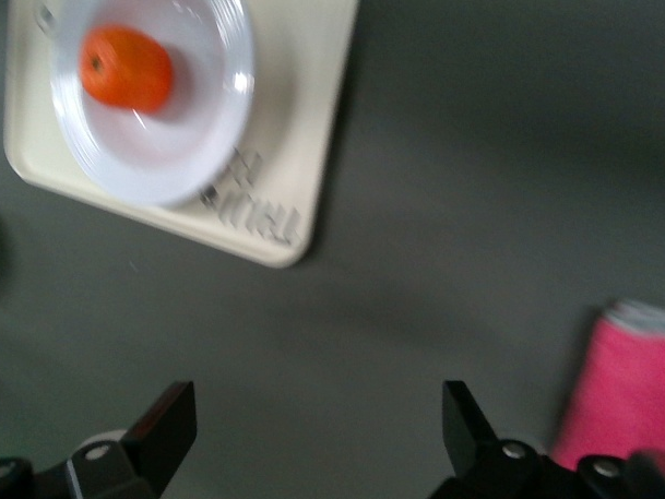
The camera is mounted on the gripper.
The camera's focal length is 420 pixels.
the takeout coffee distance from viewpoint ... not in view
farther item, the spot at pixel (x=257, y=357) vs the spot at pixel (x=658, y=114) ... the spot at pixel (x=257, y=357)
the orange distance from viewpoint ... 339 mm
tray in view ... yes
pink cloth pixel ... (x=625, y=388)
